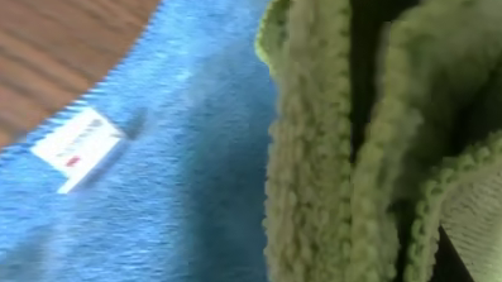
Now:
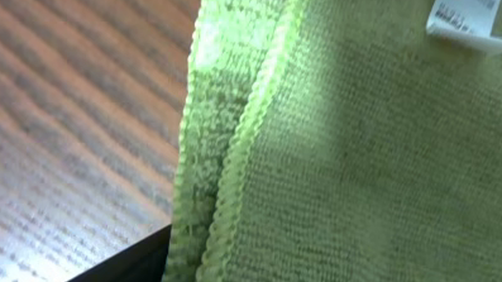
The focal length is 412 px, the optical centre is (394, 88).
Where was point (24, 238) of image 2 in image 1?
out of view
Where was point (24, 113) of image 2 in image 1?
out of view
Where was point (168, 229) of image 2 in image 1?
on the gripper
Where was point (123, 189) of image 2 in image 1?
out of view
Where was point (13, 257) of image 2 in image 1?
out of view
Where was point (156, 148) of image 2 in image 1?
out of view
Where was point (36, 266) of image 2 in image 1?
out of view
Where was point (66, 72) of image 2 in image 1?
out of view
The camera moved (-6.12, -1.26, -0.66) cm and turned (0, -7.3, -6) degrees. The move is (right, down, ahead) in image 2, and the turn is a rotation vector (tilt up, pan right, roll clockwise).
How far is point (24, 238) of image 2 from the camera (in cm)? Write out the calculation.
Match in image 1: out of view, so can't triangulate
Depth ≈ 13.0 cm
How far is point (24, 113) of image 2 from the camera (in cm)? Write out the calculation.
Match in image 1: out of view, so can't triangulate
Depth ≈ 13.3 cm
